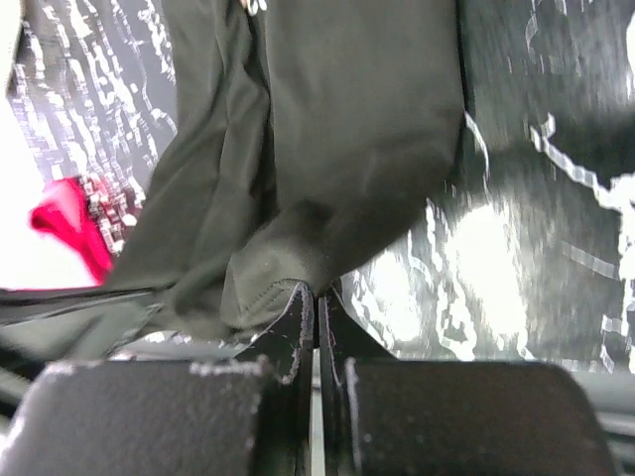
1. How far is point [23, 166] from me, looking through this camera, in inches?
Roughly 27.9 inches.
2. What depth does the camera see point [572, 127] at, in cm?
It's about 16.5 centimeters away.
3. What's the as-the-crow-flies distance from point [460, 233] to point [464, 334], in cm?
That's roughly 6.4 centimeters.
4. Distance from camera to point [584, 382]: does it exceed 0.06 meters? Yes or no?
no
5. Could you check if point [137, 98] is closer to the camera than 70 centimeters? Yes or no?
yes
